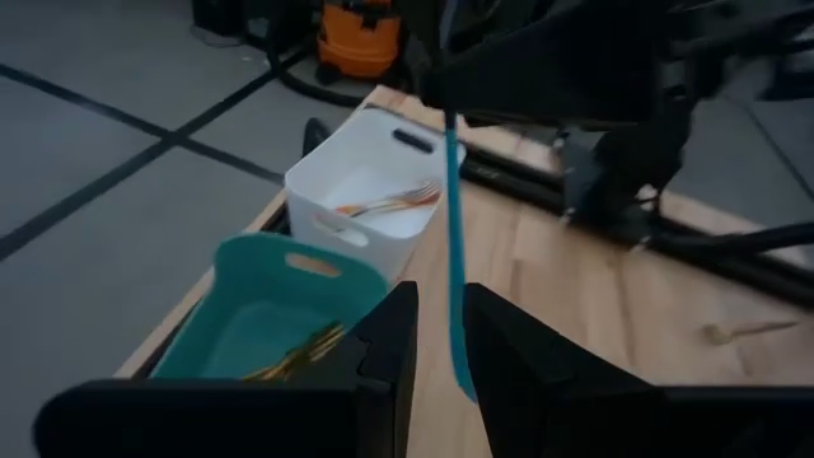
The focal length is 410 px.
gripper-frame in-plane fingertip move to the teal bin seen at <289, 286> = left 11.8 centimeters, down 11.4 centimeters
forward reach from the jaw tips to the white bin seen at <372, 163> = 43.8 centimeters
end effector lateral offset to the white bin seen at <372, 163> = left 6.1 centimeters
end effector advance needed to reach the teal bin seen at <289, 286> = 22.9 centimeters
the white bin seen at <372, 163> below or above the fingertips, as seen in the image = above
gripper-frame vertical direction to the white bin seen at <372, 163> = down
